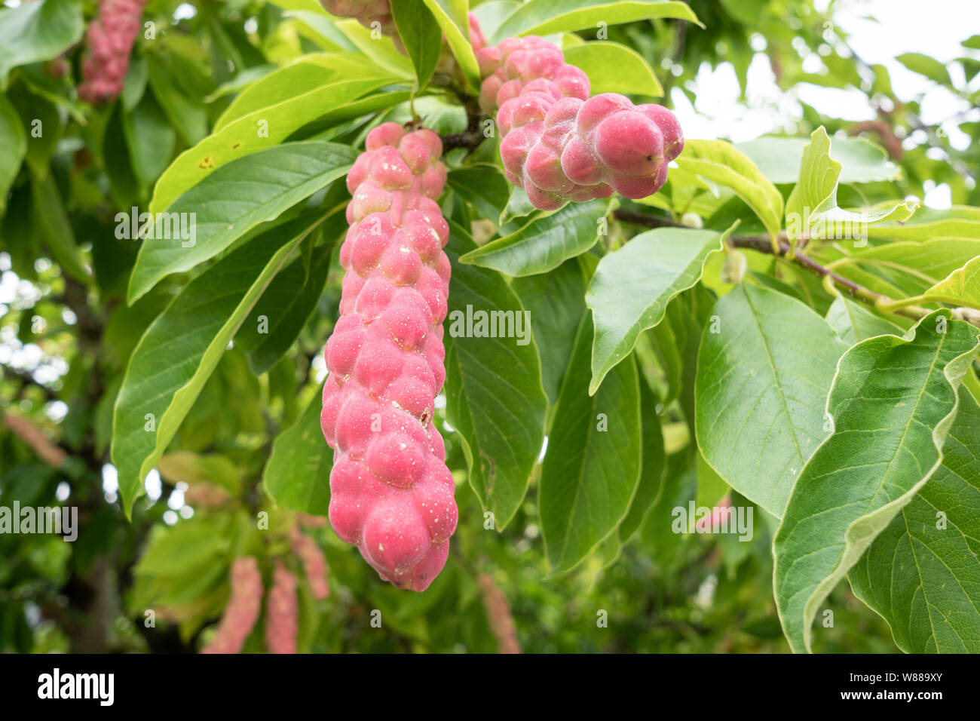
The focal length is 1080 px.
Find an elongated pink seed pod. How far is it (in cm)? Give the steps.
Position in the image: (391, 362)
Edges: (391, 123), (391, 581)
Size in the image = 581 - 123 = 458 px
True size ≈ 11.3 cm
Distance from the camera = focal length · true size / size in the image = 1080 · 11.3 / 458 = 26.6 cm
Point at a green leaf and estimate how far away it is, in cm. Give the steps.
Position in the image: (492, 388)
Edges: (454, 222), (509, 520)
Size in the image = √((509 - 454)² + (520 - 222)²) = 303 px
True size ≈ 10.1 cm
Distance from the camera = focal length · true size / size in the image = 1080 · 10.1 / 303 = 36.0 cm
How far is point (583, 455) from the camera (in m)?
0.41
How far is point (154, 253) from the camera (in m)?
0.36
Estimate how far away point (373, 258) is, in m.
0.29
